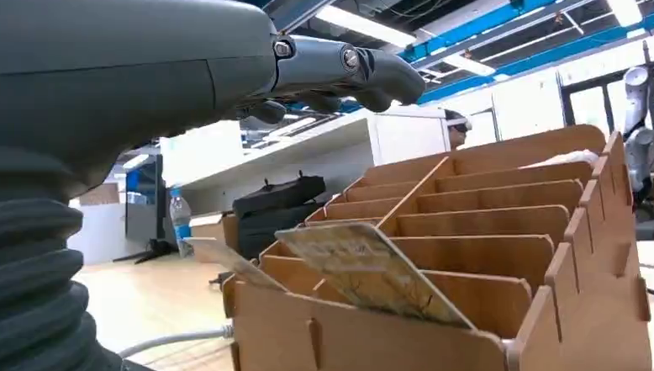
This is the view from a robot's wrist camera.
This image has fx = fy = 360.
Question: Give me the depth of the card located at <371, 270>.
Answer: 121 millimeters or so.

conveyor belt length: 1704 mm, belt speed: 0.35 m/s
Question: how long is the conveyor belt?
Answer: The conveyor belt is 1704 mm long.

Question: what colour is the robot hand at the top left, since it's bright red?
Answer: Black

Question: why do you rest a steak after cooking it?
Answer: Resting lets the juices settle back into the meat so fewer run out when you cut it.

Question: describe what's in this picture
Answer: A dark robotic hand reaches over a brown compartmented organizer with a couple of cards in its front slots, in a bright workshop-like room.

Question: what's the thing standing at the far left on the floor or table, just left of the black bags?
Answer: It's a clear plastic bottle with a blue label.

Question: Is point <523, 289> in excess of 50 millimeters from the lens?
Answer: Yep.

